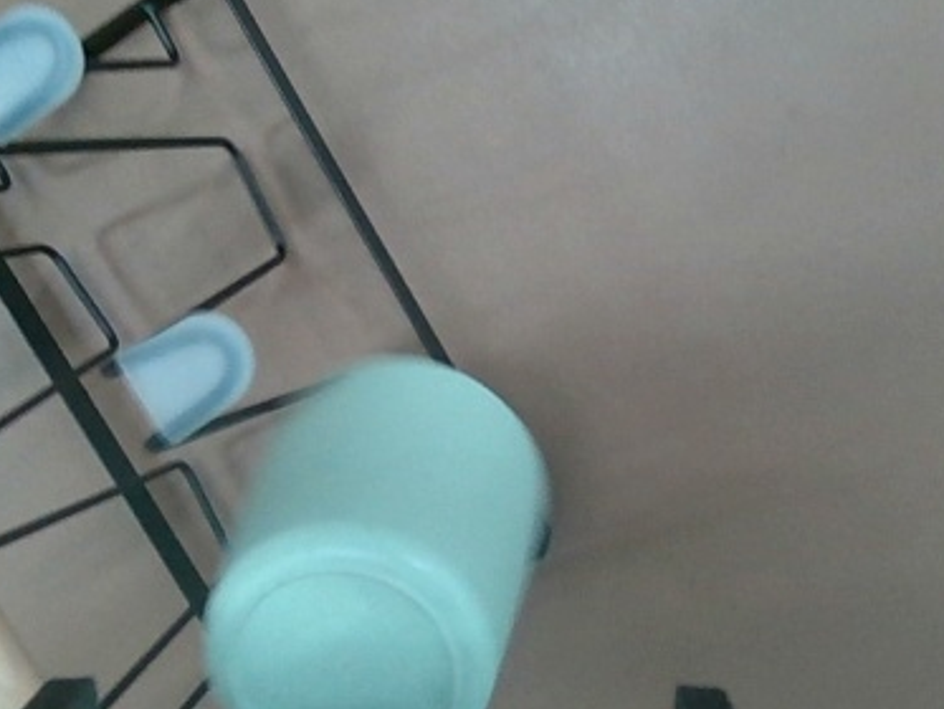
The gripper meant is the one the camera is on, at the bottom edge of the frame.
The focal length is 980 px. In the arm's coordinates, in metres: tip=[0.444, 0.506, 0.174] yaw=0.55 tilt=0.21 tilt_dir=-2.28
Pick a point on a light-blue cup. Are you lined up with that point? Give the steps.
Light-blue cup: pixel (383, 550)
Spot straight below the gripper: (446, 601)
Gap right in the image: about -0.013 m
Gap up in the image: about 0.011 m
Image right, in the arm's axes = (cos(yaw), sin(yaw)) = (cos(0.55), sin(0.55)) = (0.853, 0.523)
Image up, in the arm's axes = (-sin(yaw), cos(yaw)) = (-0.523, 0.853)
Move = gap right * image right + gap up * image up = -0.013 * (0.853, 0.523) + 0.011 * (-0.523, 0.853) = (-0.017, 0.003) m
Goal = tip + move = (0.444, 0.506) + (-0.017, 0.003) = (0.427, 0.509) m
Length of the move = sqrt((-0.017)^2 + 0.003^2) = 0.017 m
Lined up (within 0.02 m)? 0.017 < 0.02, so yes
